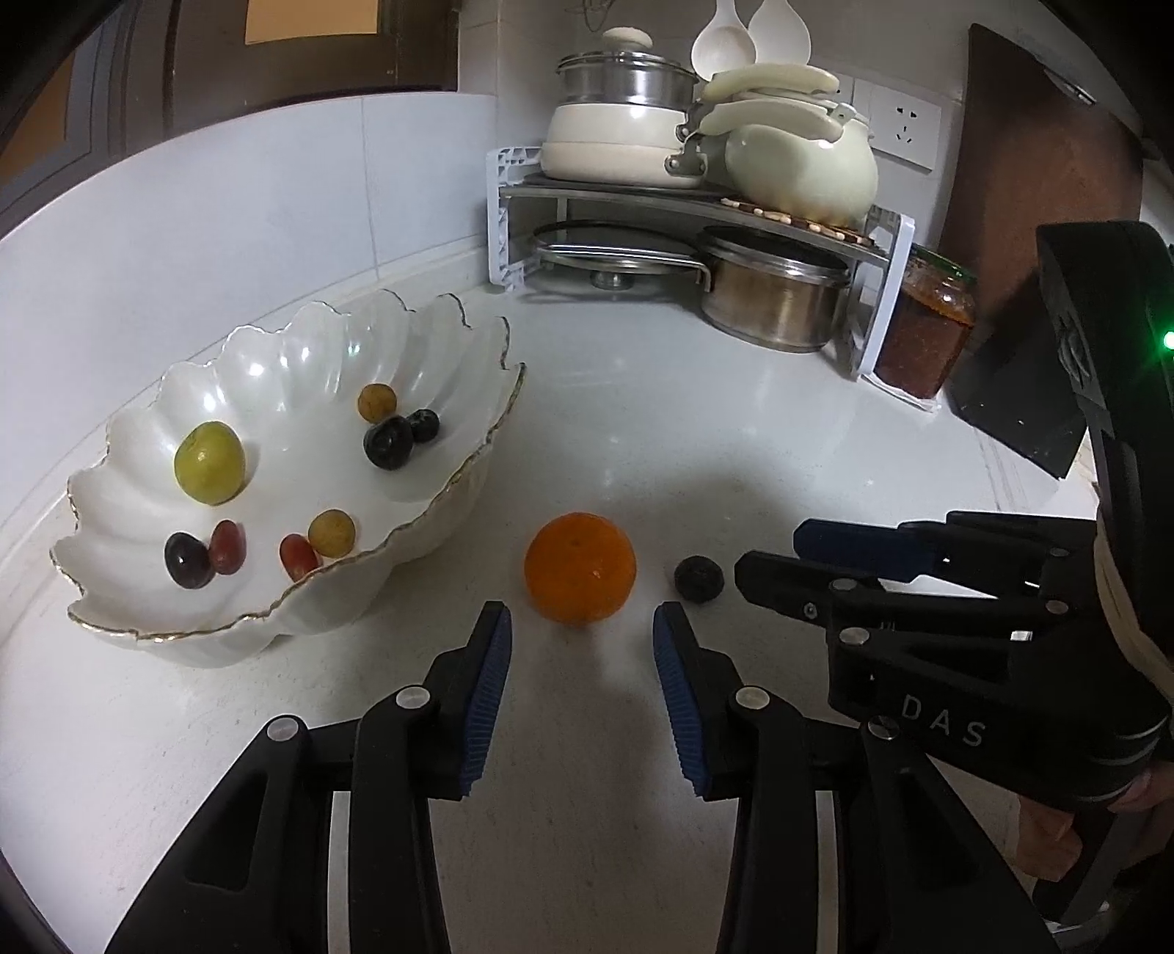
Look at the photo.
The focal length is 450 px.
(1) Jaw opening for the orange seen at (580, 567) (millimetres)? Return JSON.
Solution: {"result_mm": 46}
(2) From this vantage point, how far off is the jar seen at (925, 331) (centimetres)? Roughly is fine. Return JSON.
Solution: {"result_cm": 31}
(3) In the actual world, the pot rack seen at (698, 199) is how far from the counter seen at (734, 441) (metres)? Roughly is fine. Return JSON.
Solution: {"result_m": 0.24}
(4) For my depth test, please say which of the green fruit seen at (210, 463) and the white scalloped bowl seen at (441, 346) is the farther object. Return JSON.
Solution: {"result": "white scalloped bowl"}
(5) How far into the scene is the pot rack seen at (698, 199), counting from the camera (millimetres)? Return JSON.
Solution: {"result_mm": 337}
